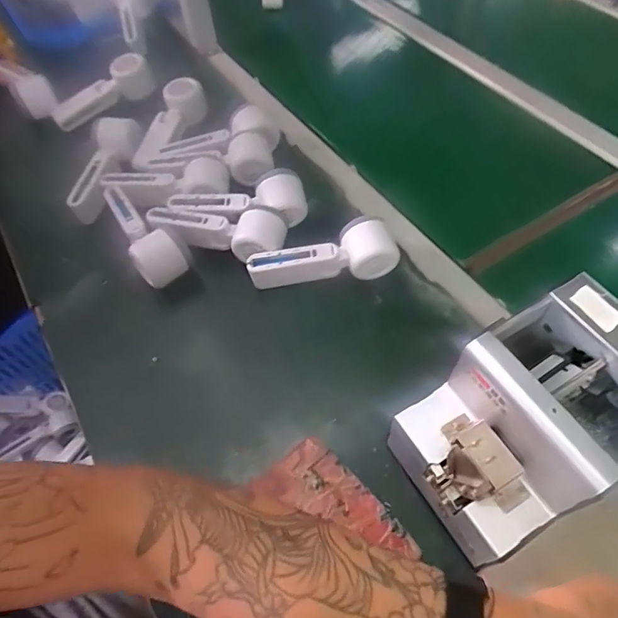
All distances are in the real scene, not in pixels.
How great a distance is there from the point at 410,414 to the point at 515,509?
0.101 m

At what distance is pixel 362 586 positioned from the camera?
0.274m

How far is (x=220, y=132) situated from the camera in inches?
25.38

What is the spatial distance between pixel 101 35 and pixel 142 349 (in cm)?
56.2

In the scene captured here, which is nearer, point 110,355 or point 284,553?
point 284,553

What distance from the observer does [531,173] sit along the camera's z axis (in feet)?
3.323

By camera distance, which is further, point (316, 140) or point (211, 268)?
point (316, 140)

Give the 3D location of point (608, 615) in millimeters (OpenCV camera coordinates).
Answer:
(174, 177, 274)

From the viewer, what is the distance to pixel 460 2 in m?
1.223

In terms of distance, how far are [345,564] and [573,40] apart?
155.1cm

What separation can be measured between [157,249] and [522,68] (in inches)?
55.08

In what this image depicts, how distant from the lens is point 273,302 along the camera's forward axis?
1.847ft

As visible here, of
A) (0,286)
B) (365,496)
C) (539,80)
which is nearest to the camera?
(365,496)

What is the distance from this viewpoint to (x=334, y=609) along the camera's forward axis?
0.269 metres

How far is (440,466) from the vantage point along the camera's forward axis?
1.213 ft

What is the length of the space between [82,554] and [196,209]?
407 millimetres

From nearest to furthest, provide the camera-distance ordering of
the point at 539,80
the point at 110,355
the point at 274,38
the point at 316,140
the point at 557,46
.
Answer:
the point at 110,355 → the point at 316,140 → the point at 274,38 → the point at 557,46 → the point at 539,80

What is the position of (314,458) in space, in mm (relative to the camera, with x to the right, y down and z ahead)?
(5, 130, 411)

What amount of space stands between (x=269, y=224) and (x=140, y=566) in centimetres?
37.8

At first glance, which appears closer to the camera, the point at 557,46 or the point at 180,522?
the point at 180,522

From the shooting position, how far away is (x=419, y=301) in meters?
0.535

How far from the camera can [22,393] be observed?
103.8 cm

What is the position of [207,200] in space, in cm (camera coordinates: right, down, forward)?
(-12.4, -13.3, 58.1)
